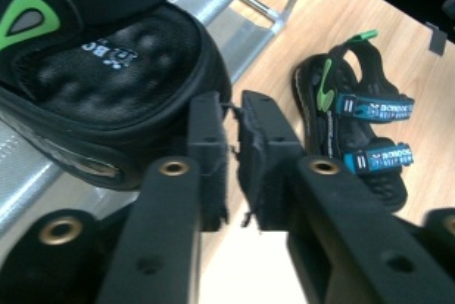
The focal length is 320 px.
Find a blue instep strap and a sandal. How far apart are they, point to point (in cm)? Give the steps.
Blue instep strap: pixel (376, 109), depth ≈ 28.3 cm
Sandal: pixel (343, 104), depth ≈ 29.5 cm
Gap across the image ≈ 2.5 cm
Depth gap = 29.5 - 28.3 = 1.2 cm
Straight-line distance = sqrt(gap across the image^2 + depth gap^2) = sqrt(2.5^2 + 1.2^2) = 2.8 cm
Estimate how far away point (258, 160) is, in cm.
9.0
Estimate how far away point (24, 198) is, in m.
0.121
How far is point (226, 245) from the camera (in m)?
0.298
